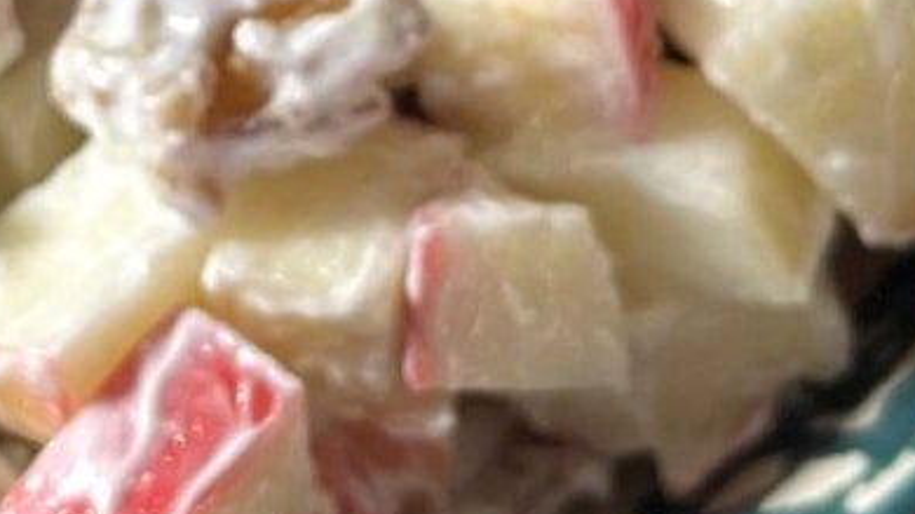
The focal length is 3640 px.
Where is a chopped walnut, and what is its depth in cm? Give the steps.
Location: (235, 55)
Opposite edges: (52, 71), (423, 31)
Size in pixels = √((423 - 52)² + (71 - 31)²) = 373 px
Actual size ≈ 2.2 cm
Depth = focal length × actual size / size in pixels = 3640 × 2.2 / 373 = 21.5 cm
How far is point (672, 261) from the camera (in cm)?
21.6
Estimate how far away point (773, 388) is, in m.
0.223
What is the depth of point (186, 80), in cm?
20.8
